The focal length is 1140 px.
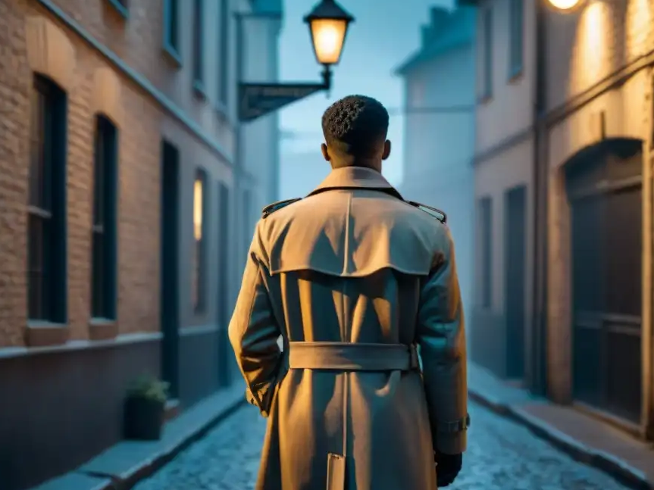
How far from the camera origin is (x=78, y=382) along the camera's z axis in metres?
9.05

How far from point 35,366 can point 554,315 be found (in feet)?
25.9

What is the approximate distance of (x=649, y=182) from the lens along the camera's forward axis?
410 inches

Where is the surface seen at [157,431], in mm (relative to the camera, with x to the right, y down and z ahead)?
(-1578, 1733, 10578)

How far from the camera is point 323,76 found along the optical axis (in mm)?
12947

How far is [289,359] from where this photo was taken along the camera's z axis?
3595 millimetres

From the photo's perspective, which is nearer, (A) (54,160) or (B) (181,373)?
(A) (54,160)

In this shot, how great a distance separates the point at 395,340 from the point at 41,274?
18.6 feet

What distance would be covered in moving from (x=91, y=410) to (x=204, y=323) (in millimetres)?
6244

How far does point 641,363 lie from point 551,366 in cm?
324

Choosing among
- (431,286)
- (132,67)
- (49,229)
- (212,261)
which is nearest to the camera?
(431,286)

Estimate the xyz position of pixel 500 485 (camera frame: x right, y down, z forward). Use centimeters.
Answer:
(132, 182, 860)

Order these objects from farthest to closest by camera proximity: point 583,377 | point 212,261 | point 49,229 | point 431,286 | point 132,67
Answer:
point 212,261, point 583,377, point 132,67, point 49,229, point 431,286

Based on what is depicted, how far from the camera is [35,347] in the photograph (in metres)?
7.98

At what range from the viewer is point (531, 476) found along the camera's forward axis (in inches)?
355

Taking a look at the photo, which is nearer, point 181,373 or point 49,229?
point 49,229

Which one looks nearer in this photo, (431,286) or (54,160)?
(431,286)

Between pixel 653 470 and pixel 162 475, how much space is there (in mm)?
3795

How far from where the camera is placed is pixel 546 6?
49.5 feet

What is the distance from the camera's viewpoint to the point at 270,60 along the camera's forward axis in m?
25.5

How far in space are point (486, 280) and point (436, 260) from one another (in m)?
16.8

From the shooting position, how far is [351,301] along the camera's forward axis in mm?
3470

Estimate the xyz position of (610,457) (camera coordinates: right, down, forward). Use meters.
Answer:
(2.27, 1.71, 9.10)
